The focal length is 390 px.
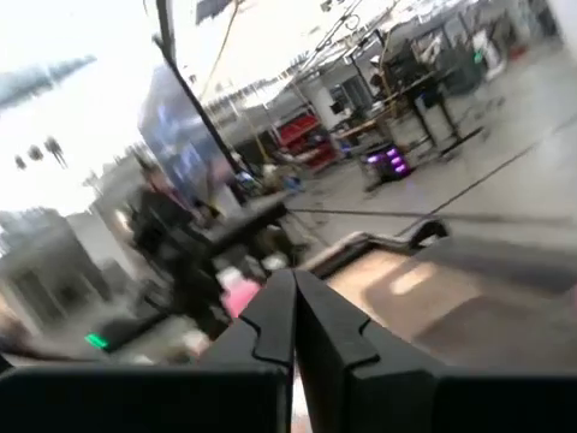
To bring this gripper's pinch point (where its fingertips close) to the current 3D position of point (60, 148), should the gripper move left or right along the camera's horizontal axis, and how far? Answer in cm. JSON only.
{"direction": "left", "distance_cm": 221.1}

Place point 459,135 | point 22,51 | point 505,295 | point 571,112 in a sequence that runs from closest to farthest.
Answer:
point 505,295, point 22,51, point 571,112, point 459,135

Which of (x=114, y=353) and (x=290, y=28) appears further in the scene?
(x=290, y=28)

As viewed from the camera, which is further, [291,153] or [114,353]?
[291,153]

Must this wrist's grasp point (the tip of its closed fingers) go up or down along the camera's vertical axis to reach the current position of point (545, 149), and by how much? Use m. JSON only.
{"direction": "up", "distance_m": 0.554}

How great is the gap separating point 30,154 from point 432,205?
371.6cm

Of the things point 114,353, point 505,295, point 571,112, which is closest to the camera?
point 505,295

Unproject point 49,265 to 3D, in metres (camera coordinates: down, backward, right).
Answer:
(0.482, -3.694, -2.359)

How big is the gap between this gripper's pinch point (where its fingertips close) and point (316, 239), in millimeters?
4196

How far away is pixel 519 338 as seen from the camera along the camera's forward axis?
393mm

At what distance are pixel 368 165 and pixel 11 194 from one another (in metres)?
3.976

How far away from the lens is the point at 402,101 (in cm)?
484.6

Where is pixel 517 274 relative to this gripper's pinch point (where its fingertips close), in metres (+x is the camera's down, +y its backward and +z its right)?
(0.046, -0.346, 0.252)

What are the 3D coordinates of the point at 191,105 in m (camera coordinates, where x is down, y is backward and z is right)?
(-0.292, -1.015, -0.255)

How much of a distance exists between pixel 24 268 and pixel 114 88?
6.472ft

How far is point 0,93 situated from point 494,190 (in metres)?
4.325

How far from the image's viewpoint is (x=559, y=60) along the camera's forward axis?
5388 millimetres

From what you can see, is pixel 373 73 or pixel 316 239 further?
pixel 373 73

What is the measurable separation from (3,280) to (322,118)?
402.6cm

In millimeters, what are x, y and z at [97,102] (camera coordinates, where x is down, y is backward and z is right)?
(-1112, -3702, -1866)

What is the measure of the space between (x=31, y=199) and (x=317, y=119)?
3411mm

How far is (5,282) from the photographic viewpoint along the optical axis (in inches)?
140.58

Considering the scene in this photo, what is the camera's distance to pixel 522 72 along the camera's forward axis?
540.8cm

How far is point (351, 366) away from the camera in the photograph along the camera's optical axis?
2.38 inches

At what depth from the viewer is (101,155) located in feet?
12.325

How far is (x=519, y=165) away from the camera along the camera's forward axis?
3.251 metres

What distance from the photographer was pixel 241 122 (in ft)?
15.986
